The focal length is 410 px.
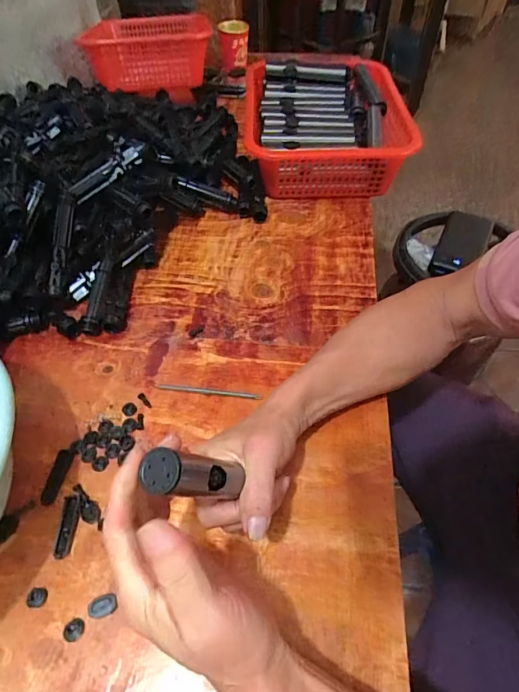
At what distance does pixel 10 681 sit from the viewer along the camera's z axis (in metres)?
0.30

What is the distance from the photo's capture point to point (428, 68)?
89.55 inches

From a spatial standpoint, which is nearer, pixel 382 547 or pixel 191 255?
pixel 382 547

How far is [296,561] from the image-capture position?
0.34m

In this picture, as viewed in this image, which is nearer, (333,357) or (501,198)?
(333,357)

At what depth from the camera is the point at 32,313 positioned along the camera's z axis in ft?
1.59

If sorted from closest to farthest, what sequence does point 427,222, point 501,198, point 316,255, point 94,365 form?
point 94,365
point 316,255
point 427,222
point 501,198

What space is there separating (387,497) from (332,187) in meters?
0.46

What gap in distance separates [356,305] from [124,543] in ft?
1.27

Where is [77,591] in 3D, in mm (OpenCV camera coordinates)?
(-147, 198, 332)

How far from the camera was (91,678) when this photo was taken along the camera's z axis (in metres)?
0.30

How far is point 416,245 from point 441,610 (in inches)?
20.37

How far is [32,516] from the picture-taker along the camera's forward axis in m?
0.37

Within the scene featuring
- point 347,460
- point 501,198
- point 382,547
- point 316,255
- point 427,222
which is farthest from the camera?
point 501,198

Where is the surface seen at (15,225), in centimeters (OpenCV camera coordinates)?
(-29.4, -14.5, 49.7)

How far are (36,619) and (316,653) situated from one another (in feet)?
0.71

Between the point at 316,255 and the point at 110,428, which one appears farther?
the point at 316,255

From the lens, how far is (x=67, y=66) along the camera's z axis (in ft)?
2.72

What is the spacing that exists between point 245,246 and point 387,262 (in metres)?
1.22

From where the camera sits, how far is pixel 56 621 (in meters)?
0.32

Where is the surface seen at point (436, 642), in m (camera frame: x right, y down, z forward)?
(0.184, 0.308, 0.427)

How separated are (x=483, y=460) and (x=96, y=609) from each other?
18.58 inches

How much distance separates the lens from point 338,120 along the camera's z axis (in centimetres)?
64.9
